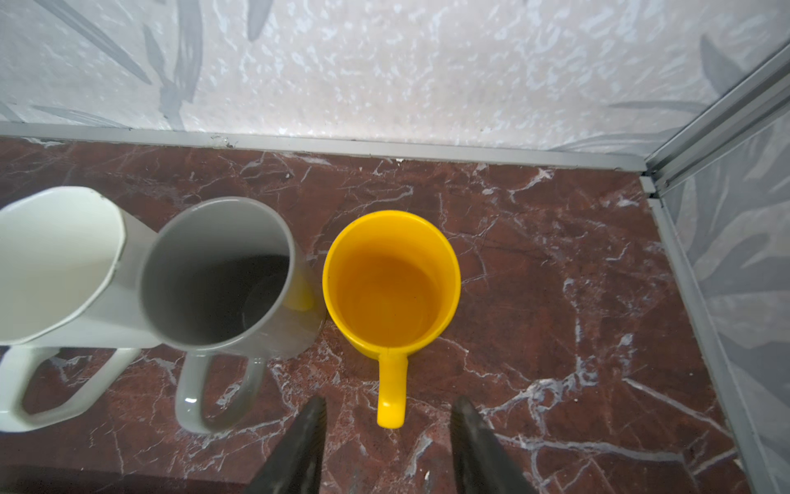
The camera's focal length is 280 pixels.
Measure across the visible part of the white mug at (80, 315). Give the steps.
Actual size ≈ 12.4 cm
Edge pixels: (80, 187), (80, 413)
Size in pixels = 413 − 187 = 226 px
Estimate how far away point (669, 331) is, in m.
0.251
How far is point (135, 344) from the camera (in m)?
0.192
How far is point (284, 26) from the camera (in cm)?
24.7
